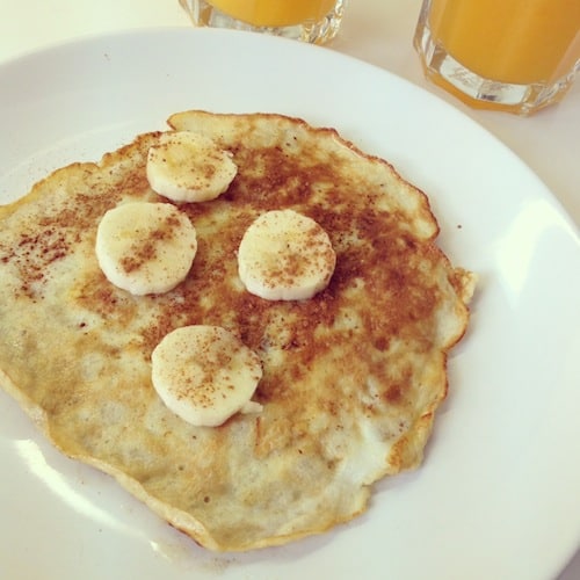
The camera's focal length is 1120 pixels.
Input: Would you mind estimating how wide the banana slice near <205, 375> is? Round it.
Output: 3 cm
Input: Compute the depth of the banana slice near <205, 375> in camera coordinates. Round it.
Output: 30 cm
